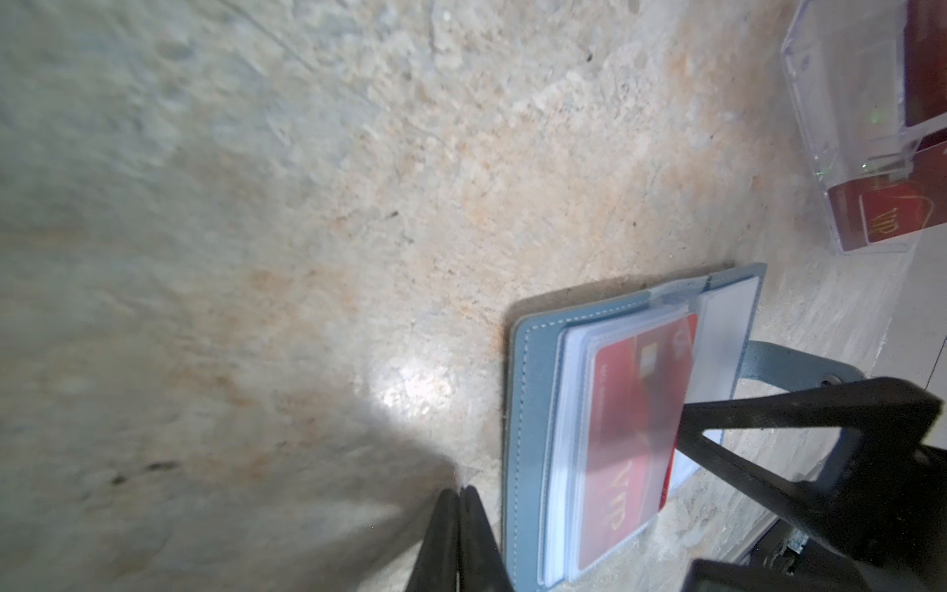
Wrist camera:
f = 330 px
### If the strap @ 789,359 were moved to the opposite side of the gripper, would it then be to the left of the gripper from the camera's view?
yes

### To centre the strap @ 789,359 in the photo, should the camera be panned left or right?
right

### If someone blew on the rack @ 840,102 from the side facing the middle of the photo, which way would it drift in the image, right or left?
right

